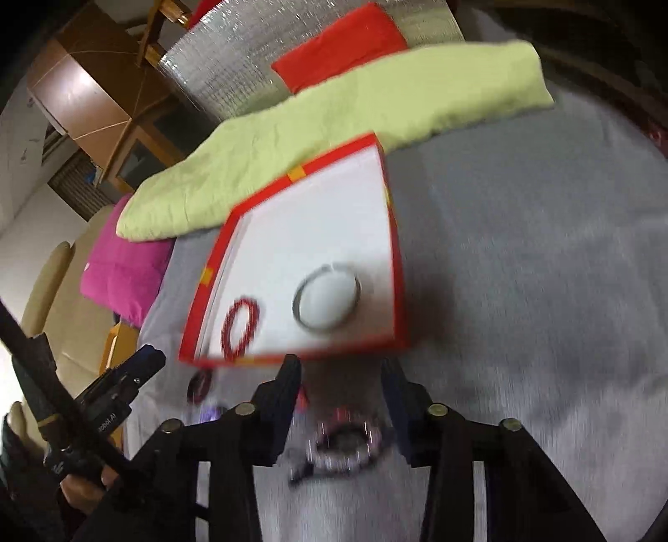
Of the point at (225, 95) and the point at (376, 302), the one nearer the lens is the point at (376, 302).
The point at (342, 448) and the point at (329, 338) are 3.3 inches apart.
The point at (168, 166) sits 29.0 inches from the camera.
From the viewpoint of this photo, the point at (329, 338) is 7.7 inches away.
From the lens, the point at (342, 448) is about 5.8 inches away.
